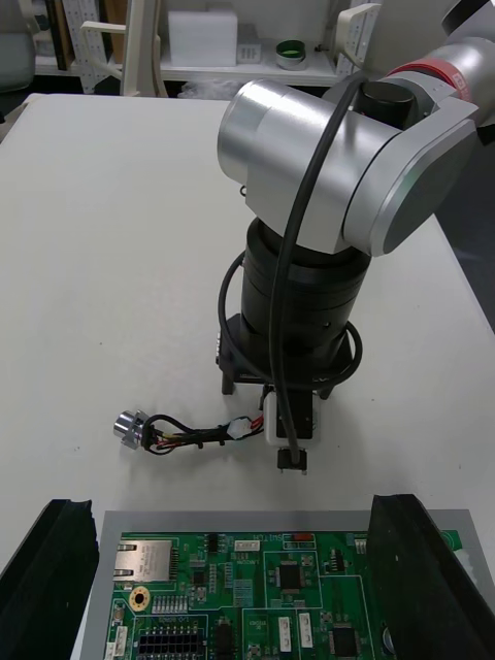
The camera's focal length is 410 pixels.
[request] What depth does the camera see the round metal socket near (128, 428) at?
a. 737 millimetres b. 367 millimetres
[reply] b
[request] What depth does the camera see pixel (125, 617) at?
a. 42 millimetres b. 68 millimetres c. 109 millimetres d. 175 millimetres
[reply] d
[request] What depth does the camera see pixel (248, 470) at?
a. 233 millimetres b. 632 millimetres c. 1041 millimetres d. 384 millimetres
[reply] d
